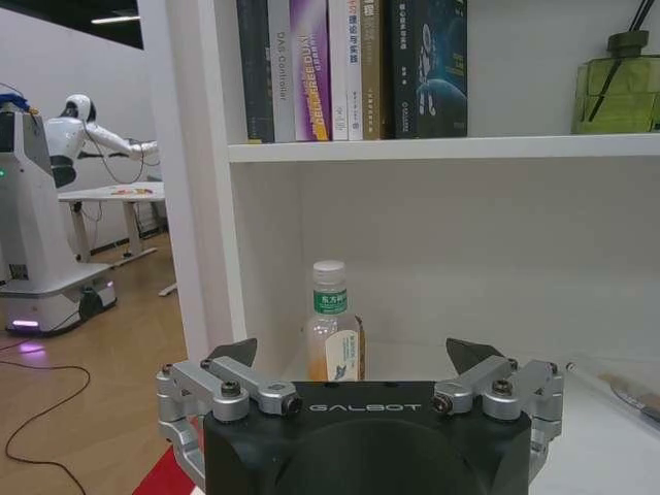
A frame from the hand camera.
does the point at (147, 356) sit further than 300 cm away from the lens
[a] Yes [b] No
[b]
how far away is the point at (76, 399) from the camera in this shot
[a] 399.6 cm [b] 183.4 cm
[b]
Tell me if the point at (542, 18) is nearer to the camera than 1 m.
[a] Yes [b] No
[a]
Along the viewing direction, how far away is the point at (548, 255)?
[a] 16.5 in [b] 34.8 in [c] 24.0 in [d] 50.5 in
[c]
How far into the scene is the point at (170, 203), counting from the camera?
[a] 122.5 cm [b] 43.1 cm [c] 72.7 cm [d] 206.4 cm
[c]
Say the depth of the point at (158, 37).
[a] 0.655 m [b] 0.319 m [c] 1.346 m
[a]
